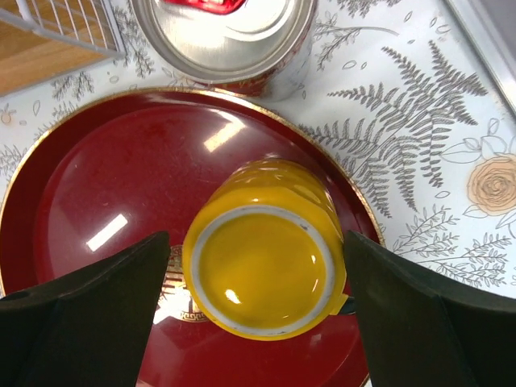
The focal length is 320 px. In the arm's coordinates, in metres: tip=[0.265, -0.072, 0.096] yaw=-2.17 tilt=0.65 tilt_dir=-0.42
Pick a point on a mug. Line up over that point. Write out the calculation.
Mug: at (264, 269)
Going straight down, the gripper lands at: (255, 237)
Offset right in the picture ~ 0.004 m
Offset up in the picture ~ -0.015 m
Picture right, in the arm's axes = (cos(yaw), sin(yaw)) = (cos(-2.17), sin(-2.17)) = (-0.564, -0.826)
Picture up, in the arm's axes = (-sin(yaw), cos(yaw)) = (0.826, -0.564)
Move = offset right * picture right + offset up * picture up = 0.004 * (-0.564, -0.826) + (-0.015) * (0.826, -0.564) = (-0.015, 0.005) m
New position = tip + move = (0.265, -0.072) + (-0.015, 0.005) = (0.250, -0.067) m
Distance to move = sqrt((-0.015)**2 + 0.005**2) = 0.016 m
Lined up already (within 0.02 m)? 0.016 < 0.02, so yes
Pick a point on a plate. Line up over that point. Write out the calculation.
Plate: at (124, 171)
Going straight down, the gripper lands at: (255, 237)
Offset right in the picture ~ -0.113 m
Offset up in the picture ~ 0.016 m
Picture right, in the arm's axes = (cos(yaw), sin(yaw)) = (cos(-2.17), sin(-2.17)) = (-0.564, -0.826)
Picture up, in the arm's axes = (-sin(yaw), cos(yaw)) = (0.826, -0.564)
Move = offset right * picture right + offset up * picture up = -0.113 * (-0.564, -0.826) + 0.016 * (0.826, -0.564) = (0.077, 0.084) m
New position = tip + move = (0.265, -0.072) + (0.077, 0.084) = (0.342, 0.012) m
Distance to move = sqrt(0.077**2 + 0.084**2) = 0.114 m
Lined up already (within 0.02 m)? 0.114 >= 0.02, so no
